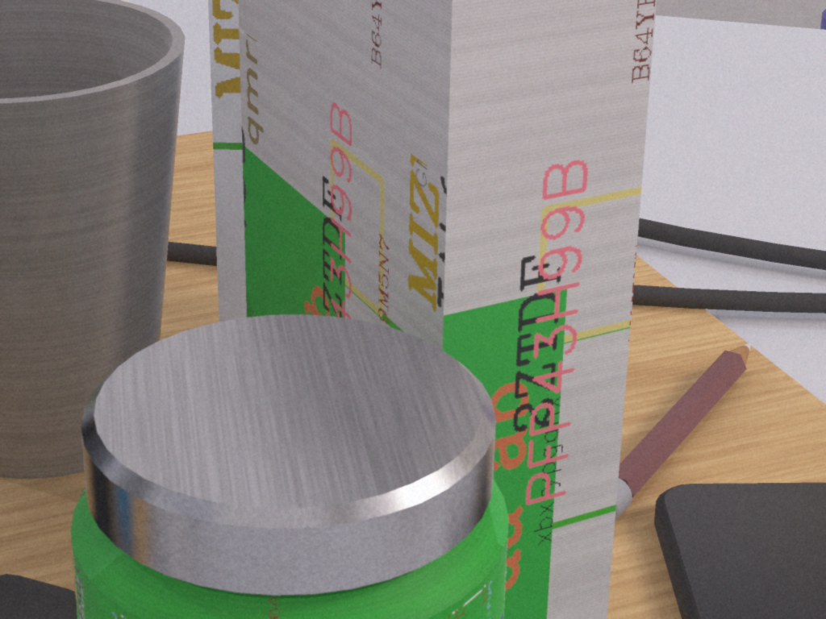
Query: From the camera's point of view, is the pencil seen at 677,424 or the jar seen at 289,479 farther away?
Result: The pencil.
Query: From the camera's point of view, is the surface at 684,485 or the surface at 494,130 farther away?
Result: The surface at 684,485.
Query: From the camera's point of view, is the surface at 451,508 or the surface at 24,284 farther away?
Result: The surface at 24,284.
Query: From the camera's point of view, is the surface at 479,57 or the surface at 64,581 farther away?
Result: The surface at 64,581.
